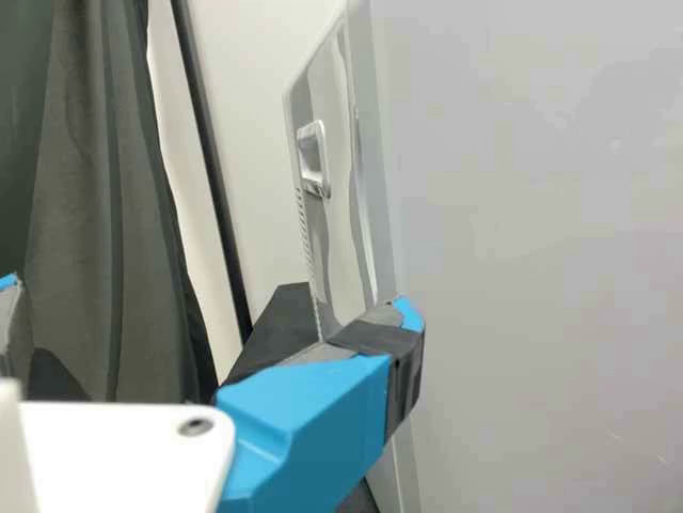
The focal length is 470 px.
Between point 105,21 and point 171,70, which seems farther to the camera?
point 171,70

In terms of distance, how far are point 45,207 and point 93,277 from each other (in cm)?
10.6

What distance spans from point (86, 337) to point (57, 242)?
0.432 ft

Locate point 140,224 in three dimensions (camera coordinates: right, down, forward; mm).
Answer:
(-276, -46, 668)

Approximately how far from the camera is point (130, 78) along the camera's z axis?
0.66 meters

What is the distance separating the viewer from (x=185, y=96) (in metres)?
0.88

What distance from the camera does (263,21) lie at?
780mm

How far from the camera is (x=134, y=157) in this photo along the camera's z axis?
2.191 feet

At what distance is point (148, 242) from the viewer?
67.4cm

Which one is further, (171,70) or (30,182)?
(171,70)

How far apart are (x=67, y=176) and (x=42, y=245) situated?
94mm

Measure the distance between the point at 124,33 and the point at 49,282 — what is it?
1.135 ft

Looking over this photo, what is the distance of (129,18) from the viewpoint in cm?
66.4

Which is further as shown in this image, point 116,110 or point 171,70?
point 171,70

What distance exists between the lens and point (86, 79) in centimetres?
61.8

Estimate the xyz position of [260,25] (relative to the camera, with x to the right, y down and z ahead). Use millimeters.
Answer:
(-127, -379, 783)

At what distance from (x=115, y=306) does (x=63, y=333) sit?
7.2 cm

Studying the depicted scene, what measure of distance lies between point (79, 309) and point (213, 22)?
52.2 cm

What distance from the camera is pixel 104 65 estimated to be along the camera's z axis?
0.63 meters

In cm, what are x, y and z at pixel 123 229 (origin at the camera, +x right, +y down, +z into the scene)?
(-29.6, -4.0, 66.0)

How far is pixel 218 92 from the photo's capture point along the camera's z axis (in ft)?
2.83
